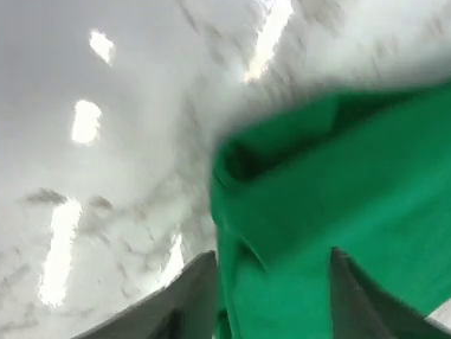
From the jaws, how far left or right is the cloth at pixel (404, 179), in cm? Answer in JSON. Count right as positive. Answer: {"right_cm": 5.4}
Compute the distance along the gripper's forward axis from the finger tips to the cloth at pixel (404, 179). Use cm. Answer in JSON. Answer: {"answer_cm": 4.6}
